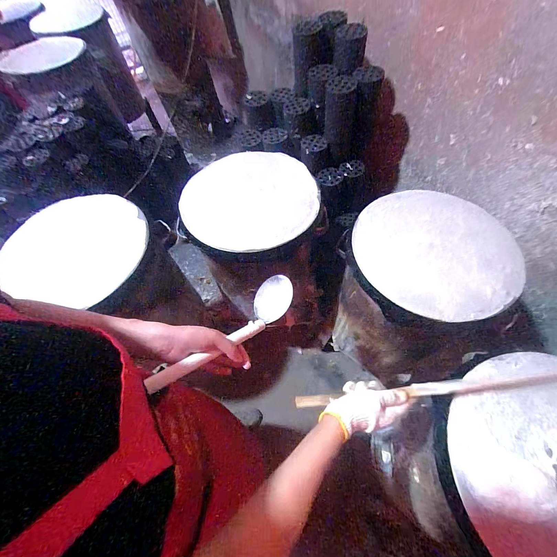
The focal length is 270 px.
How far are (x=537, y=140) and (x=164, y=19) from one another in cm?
160.1

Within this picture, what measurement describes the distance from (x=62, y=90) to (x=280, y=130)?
1059 mm

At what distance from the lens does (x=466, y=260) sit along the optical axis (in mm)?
613

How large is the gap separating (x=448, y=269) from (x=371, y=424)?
0.389m

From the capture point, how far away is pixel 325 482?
849mm

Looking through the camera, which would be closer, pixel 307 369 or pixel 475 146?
pixel 475 146

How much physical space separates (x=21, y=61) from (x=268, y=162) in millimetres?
1499

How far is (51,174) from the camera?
1137 millimetres

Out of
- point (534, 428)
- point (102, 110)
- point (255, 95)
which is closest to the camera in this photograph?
point (534, 428)

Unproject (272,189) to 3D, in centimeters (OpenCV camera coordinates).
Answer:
(-1.7, -24.9, 76.0)

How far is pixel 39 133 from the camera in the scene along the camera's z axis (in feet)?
3.699

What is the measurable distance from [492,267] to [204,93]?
1.756 m

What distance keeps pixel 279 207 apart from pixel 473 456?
64.0 centimetres

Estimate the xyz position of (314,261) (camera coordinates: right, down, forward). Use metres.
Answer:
(0.108, -0.052, 0.816)

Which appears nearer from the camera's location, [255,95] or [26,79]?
[255,95]

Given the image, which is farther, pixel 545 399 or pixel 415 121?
pixel 415 121

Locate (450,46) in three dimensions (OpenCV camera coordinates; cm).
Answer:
(54.3, -73.2, 85.0)

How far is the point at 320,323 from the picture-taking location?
1.048m

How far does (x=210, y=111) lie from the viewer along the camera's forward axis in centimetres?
170.3

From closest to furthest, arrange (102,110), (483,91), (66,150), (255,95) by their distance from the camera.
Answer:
1. (483,91)
2. (255,95)
3. (66,150)
4. (102,110)

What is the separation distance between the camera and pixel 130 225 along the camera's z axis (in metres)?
0.722

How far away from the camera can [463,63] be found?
0.852 metres

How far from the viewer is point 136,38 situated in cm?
147.0
